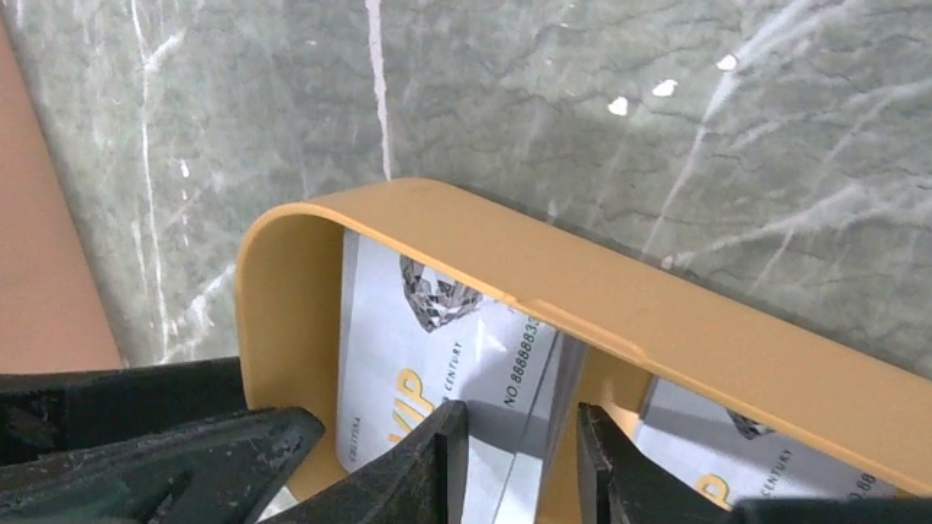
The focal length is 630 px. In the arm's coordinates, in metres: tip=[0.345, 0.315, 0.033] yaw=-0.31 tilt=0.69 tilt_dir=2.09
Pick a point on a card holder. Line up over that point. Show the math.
Card holder: pixel (666, 329)
Spot straight below the gripper: (524, 419)
Gap right in the image ~ 0.036 m
Gap up in the image ~ 0.034 m
Image right, in the arm's axes = (cos(yaw), sin(yaw)) = (cos(-0.31), sin(-0.31)) = (0.952, -0.305)
Image up, in the arm's axes = (-sin(yaw), cos(yaw)) = (0.305, 0.952)
Move = gap right * image right + gap up * image up = 0.036 * (0.952, -0.305) + 0.034 * (0.305, 0.952) = (0.045, 0.021) m
New position = tip + move = (0.345, 0.315) + (0.045, 0.021) = (0.390, 0.336) m
Length of the move = sqrt(0.045**2 + 0.021**2) = 0.050 m
Already lined up (within 0.02 m)? 0.050 >= 0.02, so no
